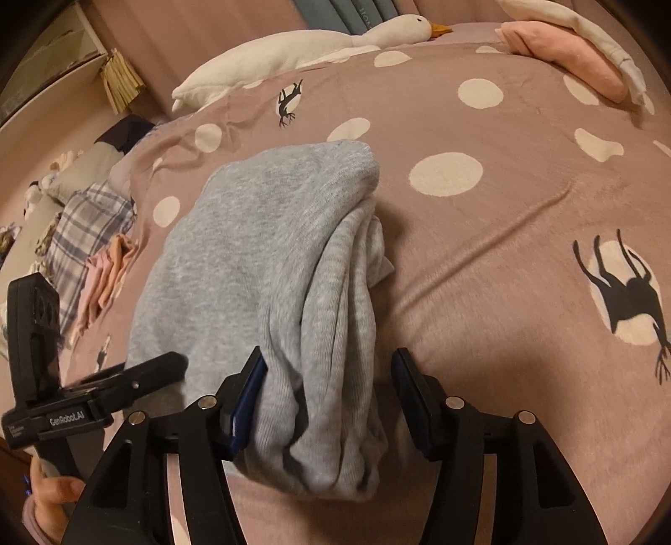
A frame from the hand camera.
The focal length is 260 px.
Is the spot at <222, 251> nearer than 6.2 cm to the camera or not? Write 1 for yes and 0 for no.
0
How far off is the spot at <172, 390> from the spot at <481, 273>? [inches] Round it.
~8 in
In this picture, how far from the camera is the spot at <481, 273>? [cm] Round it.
~13 cm
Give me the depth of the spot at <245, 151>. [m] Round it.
~0.42 m
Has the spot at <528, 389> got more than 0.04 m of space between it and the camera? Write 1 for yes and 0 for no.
1
